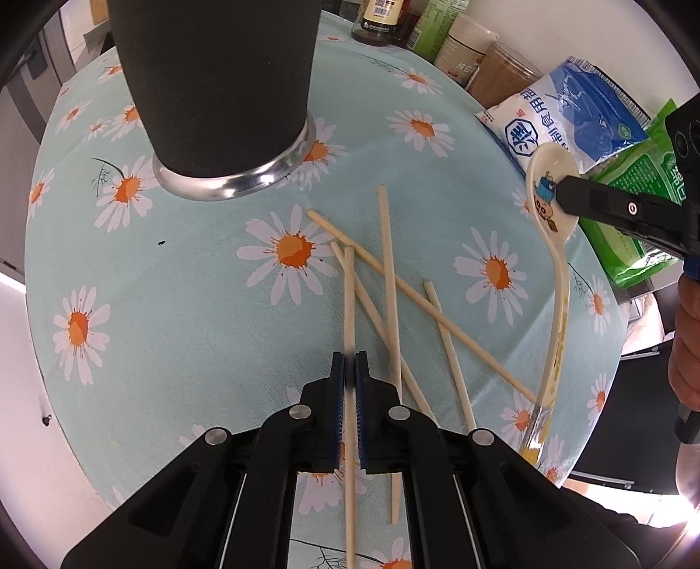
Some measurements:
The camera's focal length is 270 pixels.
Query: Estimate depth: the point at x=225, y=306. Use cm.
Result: about 12.5 centimetres
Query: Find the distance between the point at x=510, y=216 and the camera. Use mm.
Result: about 185 millimetres
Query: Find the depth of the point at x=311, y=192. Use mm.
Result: about 152 millimetres
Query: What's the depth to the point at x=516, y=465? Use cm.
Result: about 5.0 centimetres
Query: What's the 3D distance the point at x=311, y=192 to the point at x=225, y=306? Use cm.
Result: about 8.2 centimetres
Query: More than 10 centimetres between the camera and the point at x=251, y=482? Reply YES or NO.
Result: NO
